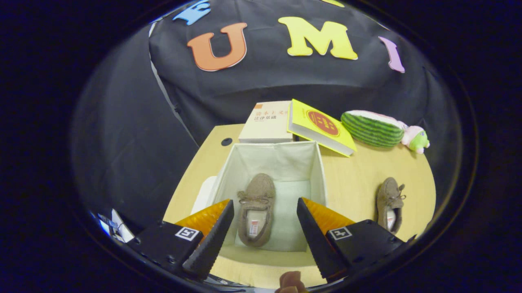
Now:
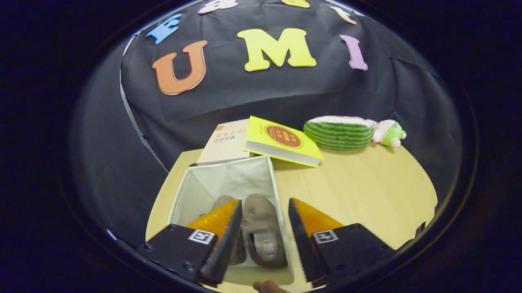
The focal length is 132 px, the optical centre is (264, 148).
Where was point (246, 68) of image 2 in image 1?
[289, 52]
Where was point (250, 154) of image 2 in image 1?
[293, 136]
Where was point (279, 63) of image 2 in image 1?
[322, 52]
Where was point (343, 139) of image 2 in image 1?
[377, 136]
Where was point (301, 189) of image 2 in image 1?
[332, 175]
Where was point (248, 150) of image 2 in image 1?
[291, 132]
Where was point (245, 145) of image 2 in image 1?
[289, 126]
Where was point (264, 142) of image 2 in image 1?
[308, 126]
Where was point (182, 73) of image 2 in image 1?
[222, 52]
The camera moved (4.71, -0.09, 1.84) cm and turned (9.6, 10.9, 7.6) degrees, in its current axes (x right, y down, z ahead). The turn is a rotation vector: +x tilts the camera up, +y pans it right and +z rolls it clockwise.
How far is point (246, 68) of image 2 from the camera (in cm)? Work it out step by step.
Match in image 1: (289, 52)
Lens distortion: too large to triangulate
Estimated depth: about 49.4 cm
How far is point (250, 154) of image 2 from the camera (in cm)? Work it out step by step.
Match in image 1: (293, 136)
Lens distortion: small
Corrected for the turn = (293, 136) rotated by (-9.6, -10.9, -7.6) degrees = (267, 156)
Shift in x = 267 - 250 = 17 px
Pixels from centre = 267 - 264 = 3 px
Depth = (focal length * move right - pixels from centre * move ahead) / shift = (132 * 4.71 - 3 * 1.84) / 17 = (621.72 - 5.52) / 17 = 616.2 / 17 = 36.2 cm
